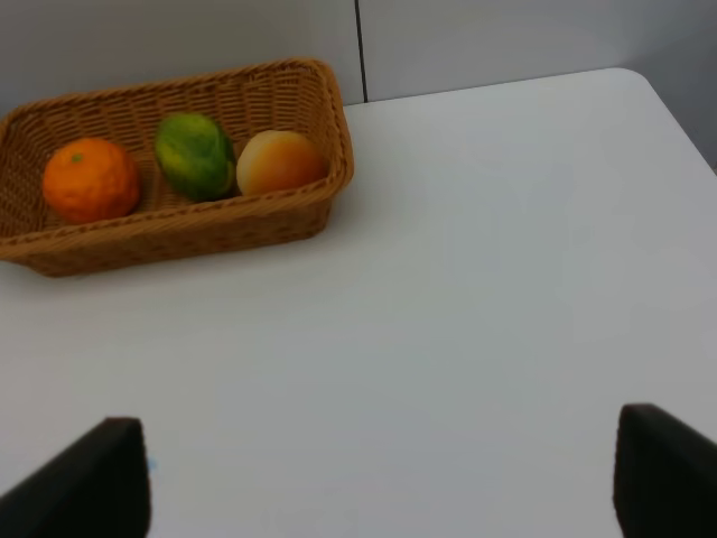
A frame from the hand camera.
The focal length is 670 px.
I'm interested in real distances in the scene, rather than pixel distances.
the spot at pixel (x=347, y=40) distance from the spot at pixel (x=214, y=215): 24.4 cm
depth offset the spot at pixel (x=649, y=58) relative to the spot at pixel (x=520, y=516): 29.9 cm
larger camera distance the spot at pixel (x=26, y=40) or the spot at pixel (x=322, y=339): the spot at pixel (x=26, y=40)
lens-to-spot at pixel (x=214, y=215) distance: 49.0 cm
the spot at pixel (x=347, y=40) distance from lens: 63.2 cm
